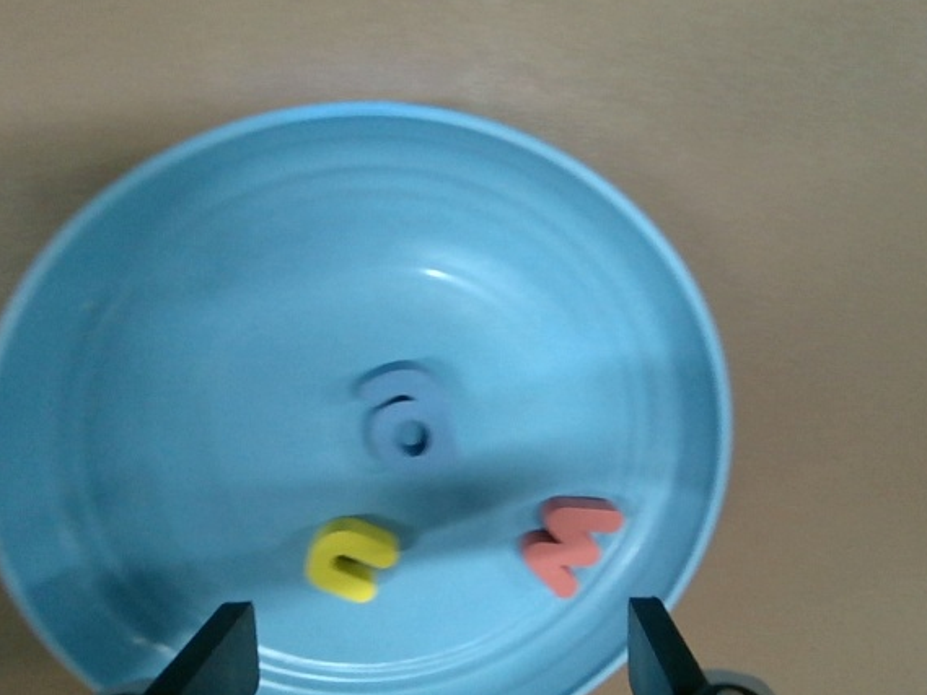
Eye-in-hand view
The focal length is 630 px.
What lateral offset separates the blue plate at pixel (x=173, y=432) from the gripper's fingertips? (in inches) -> Left by 3.0 inches.
The pink zigzag letter: offset from the fingertips, in the hand frame? (in inches) -> Right by 1.5 inches / up by 0.1 inches / forward by 1.5 inches.
Distance from the jaw tips to the blue plate along the approach axis? (in inches) -> 0.6 inches.
